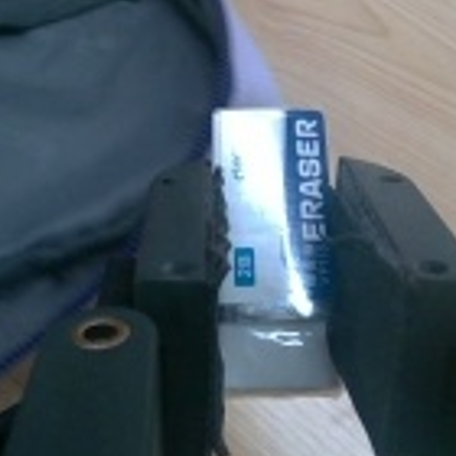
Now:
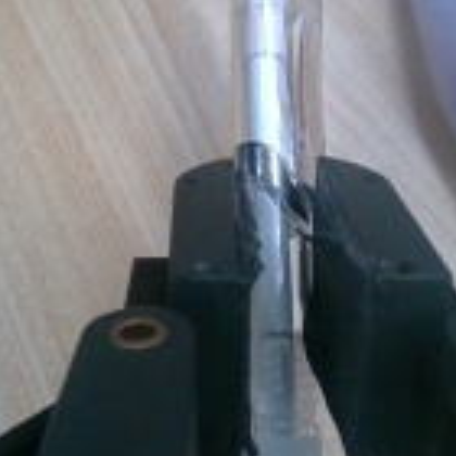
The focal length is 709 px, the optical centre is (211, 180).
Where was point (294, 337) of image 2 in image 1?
moved
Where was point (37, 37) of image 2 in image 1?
out of view
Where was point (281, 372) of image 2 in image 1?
moved
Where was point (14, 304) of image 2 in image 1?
out of view
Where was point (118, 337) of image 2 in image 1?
on the gripper
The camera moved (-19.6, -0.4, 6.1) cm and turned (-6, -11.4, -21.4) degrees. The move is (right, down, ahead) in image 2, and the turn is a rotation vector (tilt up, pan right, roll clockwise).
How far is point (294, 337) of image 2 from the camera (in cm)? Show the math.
Same point in image 1: it moved, so can't triangulate
Depth ≈ 9.2 cm
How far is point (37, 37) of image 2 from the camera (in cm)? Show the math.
Same point in image 1: out of view, so can't triangulate
Depth ≈ 16.7 cm
